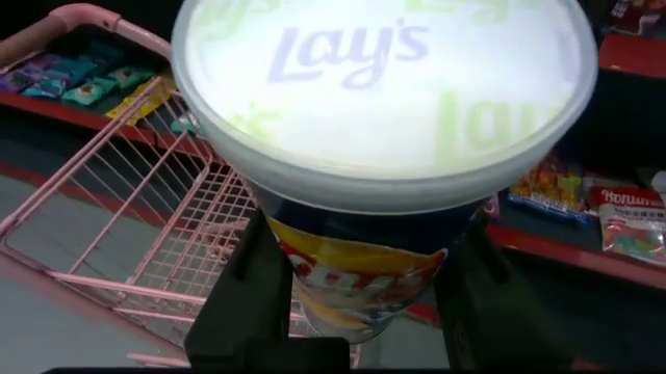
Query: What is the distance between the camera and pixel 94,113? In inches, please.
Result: 37.9 inches
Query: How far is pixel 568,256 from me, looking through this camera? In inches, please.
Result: 28.1 inches
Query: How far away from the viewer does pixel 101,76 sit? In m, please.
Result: 1.053 metres
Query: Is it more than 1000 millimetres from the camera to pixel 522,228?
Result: no
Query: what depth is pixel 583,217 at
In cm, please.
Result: 71.7 centimetres
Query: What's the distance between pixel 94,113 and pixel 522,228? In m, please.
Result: 1.150 metres
